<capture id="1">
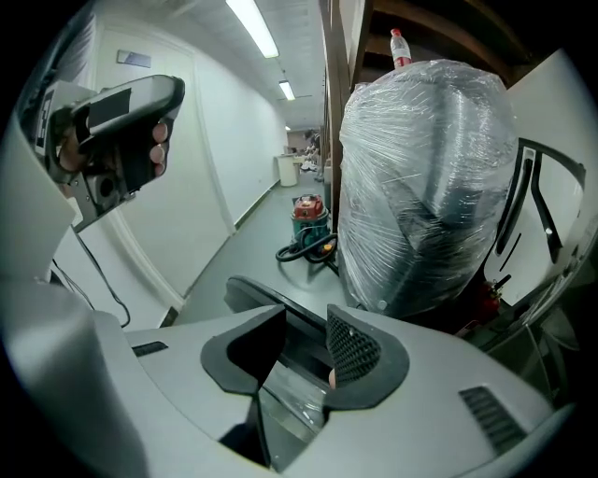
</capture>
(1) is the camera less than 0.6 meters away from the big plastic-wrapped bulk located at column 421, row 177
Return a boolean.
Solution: True
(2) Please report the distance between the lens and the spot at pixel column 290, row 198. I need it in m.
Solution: 2.55
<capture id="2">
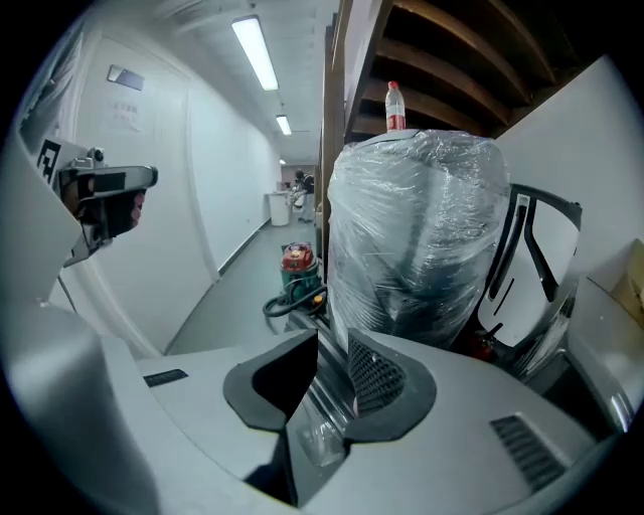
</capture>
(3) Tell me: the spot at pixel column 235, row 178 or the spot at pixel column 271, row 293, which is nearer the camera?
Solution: spot at pixel column 271, row 293
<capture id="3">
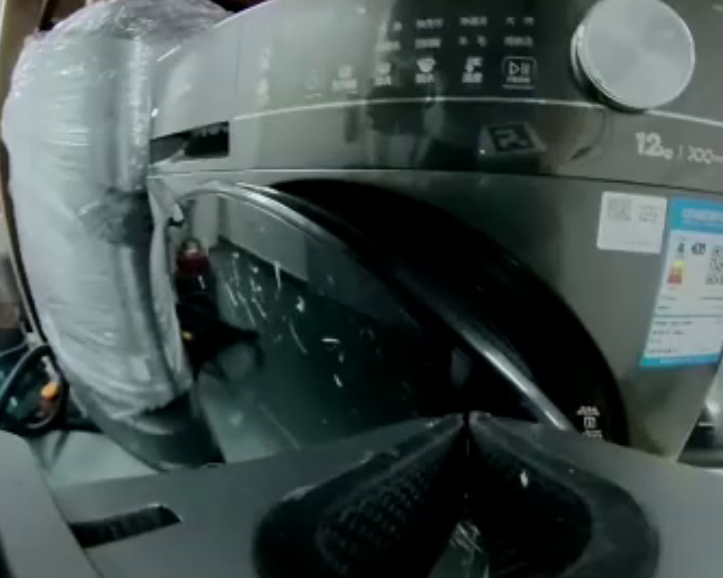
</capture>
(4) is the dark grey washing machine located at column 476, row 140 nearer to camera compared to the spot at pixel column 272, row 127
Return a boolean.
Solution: True
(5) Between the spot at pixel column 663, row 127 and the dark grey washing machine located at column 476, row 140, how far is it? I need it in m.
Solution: 0.11
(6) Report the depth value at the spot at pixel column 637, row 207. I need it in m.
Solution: 0.13
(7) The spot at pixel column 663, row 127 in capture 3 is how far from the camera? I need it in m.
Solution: 0.11
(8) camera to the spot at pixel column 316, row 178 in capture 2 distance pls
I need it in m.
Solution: 2.76
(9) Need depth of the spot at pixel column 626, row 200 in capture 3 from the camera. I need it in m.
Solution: 0.13
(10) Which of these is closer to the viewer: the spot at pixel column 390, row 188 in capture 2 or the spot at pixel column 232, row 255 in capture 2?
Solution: spot at pixel column 390, row 188 in capture 2
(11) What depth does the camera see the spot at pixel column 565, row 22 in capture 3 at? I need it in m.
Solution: 0.12
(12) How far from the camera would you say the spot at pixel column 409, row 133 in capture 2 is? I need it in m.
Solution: 0.27
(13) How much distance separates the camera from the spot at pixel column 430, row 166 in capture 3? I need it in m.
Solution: 0.18
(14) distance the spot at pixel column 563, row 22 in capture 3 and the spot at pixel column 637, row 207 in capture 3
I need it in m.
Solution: 0.11
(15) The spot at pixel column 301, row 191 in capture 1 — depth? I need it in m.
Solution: 2.83
